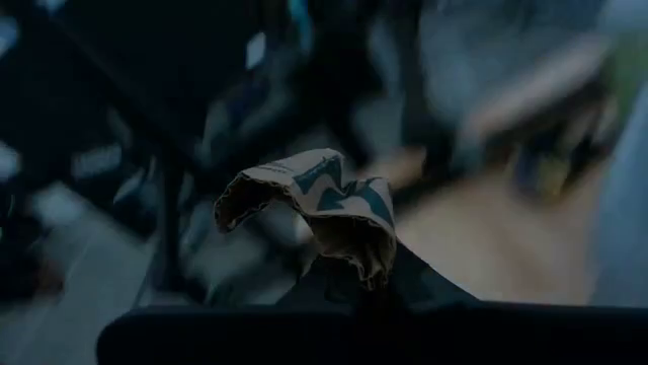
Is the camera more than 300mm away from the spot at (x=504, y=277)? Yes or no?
Yes
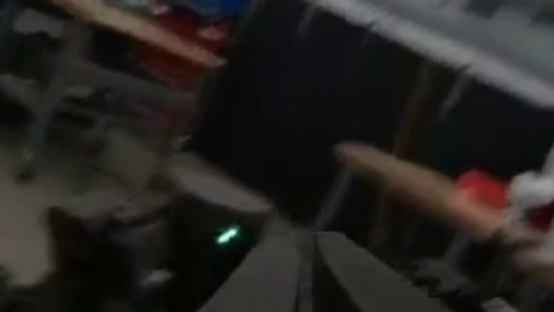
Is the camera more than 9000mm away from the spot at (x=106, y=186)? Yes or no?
No
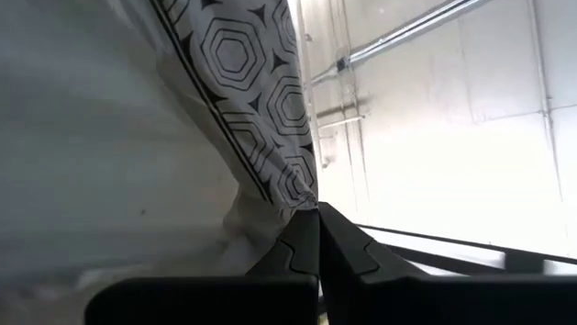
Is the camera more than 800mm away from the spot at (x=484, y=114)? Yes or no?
Yes
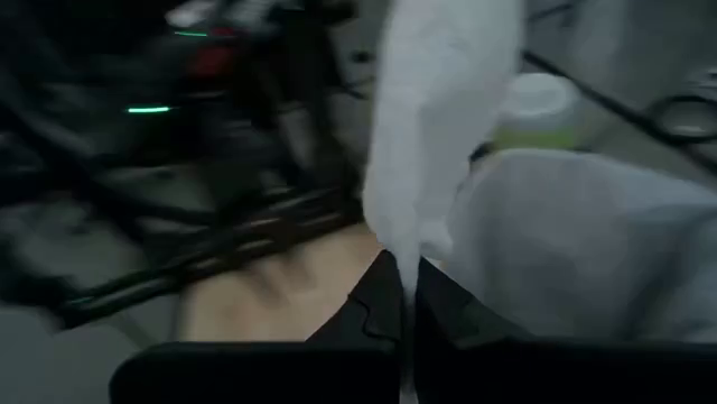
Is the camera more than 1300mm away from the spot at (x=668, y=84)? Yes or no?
Yes
